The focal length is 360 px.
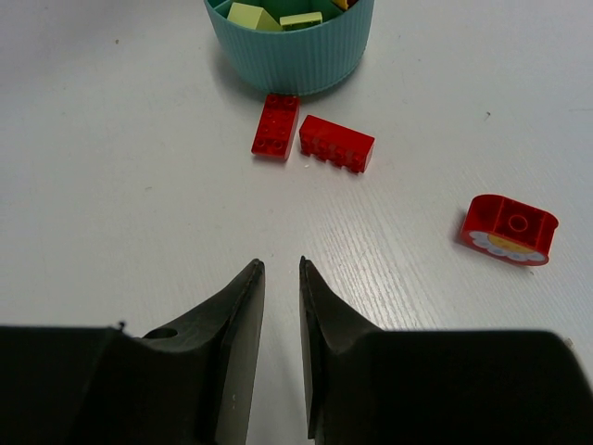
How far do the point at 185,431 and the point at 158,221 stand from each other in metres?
0.293

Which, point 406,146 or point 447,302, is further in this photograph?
point 406,146

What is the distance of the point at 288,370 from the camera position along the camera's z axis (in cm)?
28.2

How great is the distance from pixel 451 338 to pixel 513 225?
272 mm

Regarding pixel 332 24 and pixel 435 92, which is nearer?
pixel 332 24

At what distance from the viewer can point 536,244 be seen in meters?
0.255

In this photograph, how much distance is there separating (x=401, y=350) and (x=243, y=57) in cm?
32.7

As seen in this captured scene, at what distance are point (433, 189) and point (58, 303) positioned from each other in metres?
0.345

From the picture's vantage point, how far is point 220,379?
81 millimetres

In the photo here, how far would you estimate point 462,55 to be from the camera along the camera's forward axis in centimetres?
36.6

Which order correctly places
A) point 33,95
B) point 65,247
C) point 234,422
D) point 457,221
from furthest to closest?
point 33,95
point 65,247
point 457,221
point 234,422

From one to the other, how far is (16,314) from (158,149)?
0.195m

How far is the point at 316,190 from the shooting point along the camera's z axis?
1.084 feet

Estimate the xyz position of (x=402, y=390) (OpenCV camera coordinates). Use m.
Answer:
(0.010, 0.015, 0.034)

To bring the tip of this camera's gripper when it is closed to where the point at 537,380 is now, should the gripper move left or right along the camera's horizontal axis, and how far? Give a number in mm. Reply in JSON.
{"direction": "right", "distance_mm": 28}

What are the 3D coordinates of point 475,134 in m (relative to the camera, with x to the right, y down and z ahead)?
(0.166, -0.087, 0.335)

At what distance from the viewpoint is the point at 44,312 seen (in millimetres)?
314

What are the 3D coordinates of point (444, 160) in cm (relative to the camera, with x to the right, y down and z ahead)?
(13.4, -6.1, 32.9)

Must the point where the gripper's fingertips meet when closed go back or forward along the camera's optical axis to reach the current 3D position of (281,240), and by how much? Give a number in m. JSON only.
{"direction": "forward", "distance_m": 0.168}

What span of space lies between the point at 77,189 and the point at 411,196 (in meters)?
0.319

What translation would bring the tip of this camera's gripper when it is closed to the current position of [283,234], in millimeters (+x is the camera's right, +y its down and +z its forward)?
(-5, -11, 170)

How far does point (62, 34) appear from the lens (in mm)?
427

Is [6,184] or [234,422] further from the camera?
[6,184]

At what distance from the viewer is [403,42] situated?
378 mm

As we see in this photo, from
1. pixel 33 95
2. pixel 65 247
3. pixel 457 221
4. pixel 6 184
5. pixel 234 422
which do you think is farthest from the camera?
pixel 33 95

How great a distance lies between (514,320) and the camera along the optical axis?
0.279 m

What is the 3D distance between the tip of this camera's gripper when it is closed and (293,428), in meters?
0.178
